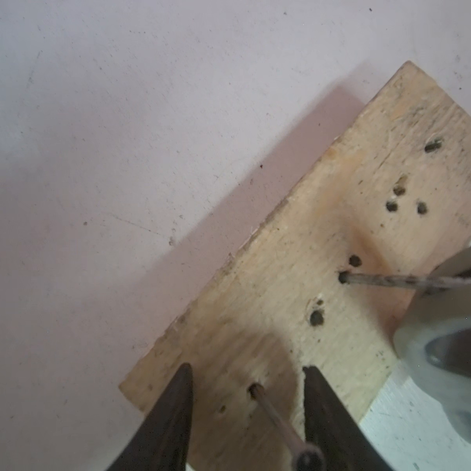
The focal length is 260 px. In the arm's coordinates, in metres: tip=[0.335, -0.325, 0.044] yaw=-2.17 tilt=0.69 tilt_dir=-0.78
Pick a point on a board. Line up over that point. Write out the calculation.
Board: at (336, 228)
Going straight down, the gripper lands at: (245, 379)
Gap right in the picture ≈ 0.038 m
Gap up in the picture ≈ 0.054 m
Picture right, in the arm's axes = (cos(yaw), sin(yaw)) = (cos(-2.17), sin(-2.17)) = (-0.564, -0.826)
Picture up, in the arm's axes = (-sin(yaw), cos(yaw)) = (0.826, -0.564)
Move = gap right × picture right + gap up × picture up = 0.038 × (-0.564, -0.826) + 0.054 × (0.826, -0.564) = (0.023, -0.062) m
New position = tip + move = (0.335, -0.325) + (0.023, -0.062) = (0.358, -0.387) m
Length of the move = √(0.023² + (-0.062)²) = 0.066 m
Lined up before the move (within 0.02 m)? 0.066 ≥ 0.02, so no
